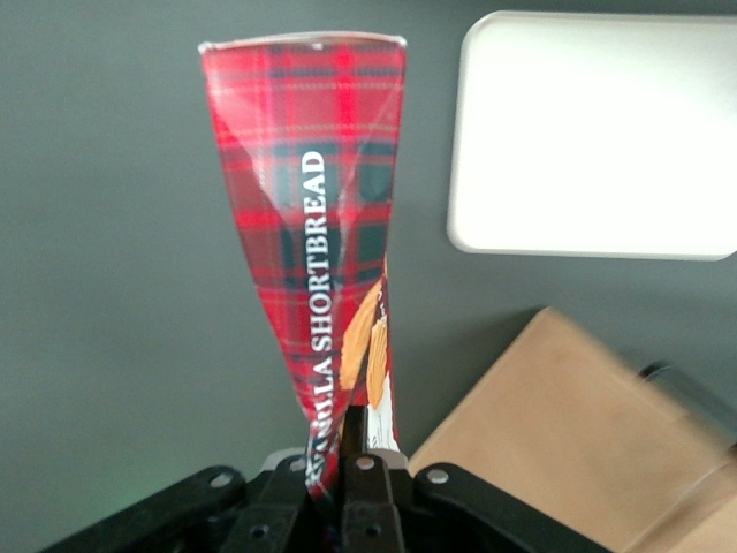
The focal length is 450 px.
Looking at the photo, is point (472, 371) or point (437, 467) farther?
point (472, 371)

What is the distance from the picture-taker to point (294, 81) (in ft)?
0.26

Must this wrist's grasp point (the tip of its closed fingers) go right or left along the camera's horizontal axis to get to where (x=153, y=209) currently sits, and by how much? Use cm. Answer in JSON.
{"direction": "left", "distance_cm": 26.0}

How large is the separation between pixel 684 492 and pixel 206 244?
54.3 centimetres

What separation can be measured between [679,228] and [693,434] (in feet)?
1.04

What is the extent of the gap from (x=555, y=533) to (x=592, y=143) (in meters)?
0.55

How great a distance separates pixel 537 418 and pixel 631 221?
0.28 m

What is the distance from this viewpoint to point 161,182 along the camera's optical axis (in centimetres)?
54.5

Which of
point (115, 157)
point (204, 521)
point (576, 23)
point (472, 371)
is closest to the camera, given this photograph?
point (204, 521)

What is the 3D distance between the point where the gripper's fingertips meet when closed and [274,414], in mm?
514

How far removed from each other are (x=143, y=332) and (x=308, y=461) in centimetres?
57.8

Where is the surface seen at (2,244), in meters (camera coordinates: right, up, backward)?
(-0.471, 0.048, -0.567)

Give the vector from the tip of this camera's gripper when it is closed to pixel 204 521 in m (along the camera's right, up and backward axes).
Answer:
(-0.026, -0.002, 0.063)

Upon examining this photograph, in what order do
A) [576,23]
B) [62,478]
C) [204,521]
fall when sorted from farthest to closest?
[62,478]
[576,23]
[204,521]

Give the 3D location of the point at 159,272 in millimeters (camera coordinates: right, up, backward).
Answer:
(-276, 13, -579)

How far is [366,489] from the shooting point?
4.08 inches

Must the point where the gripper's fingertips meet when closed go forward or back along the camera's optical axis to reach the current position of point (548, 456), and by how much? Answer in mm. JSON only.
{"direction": "forward", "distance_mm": 280}

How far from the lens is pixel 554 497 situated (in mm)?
418

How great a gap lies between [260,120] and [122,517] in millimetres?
88

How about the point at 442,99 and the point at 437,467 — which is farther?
the point at 442,99

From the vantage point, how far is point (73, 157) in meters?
0.54

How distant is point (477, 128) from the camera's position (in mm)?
527

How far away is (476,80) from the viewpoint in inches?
20.13

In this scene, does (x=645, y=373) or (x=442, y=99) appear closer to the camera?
(x=442, y=99)

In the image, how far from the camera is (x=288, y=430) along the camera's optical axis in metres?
0.65

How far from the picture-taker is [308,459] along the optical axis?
106mm

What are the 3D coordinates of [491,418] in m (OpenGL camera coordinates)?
(0.147, -0.167, -0.548)
